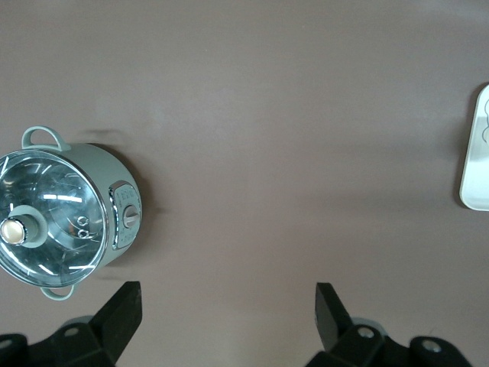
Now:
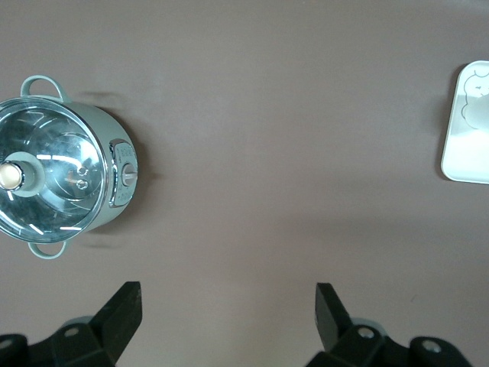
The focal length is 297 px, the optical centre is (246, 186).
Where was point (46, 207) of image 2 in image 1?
[54, 251]
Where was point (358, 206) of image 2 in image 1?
[369, 236]
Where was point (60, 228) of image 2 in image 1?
[69, 267]
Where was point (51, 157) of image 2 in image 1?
[57, 197]
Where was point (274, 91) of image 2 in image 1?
[275, 121]
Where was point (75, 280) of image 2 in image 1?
[90, 310]
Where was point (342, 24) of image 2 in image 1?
[346, 47]
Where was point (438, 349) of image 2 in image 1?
on the gripper
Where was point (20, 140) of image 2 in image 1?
[25, 187]
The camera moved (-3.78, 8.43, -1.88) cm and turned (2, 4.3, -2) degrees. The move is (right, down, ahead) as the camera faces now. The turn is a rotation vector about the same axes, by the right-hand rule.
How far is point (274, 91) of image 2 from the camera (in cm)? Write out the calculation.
Match in image 1: (275, 121)
Lens distortion: small
Corrected for the turn = (275, 121) rotated by (-2, -4.3, 2) degrees = (255, 133)
Disparity in y = 133 - 91 = 42 px
Pixels from centre = 133 - 186 = -53 px
Depth = (focal length * move down - pixels from centre * move ahead) / disparity = (297 * 8.43 - (-53) * (-1.88)) / 42 = (2503.71 - 99.64) / 42 = 2404.07 / 42 = 57.2 cm
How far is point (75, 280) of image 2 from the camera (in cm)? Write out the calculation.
Match in image 1: (90, 310)
Lens distortion: small
Corrected for the turn = (90, 310) rotated by (-2, -4.3, 2) degrees = (53, 322)
Disparity in y = 322 - 280 = 42 px
Pixels from centre = 322 - 186 = 136 px
Depth = (focal length * move down - pixels from centre * move ahead) / disparity = (297 * 8.43 - 136 * (-1.88)) / 42 = (2503.71 - (-255.68)) / 42 = 2759.39 / 42 = 65.7 cm
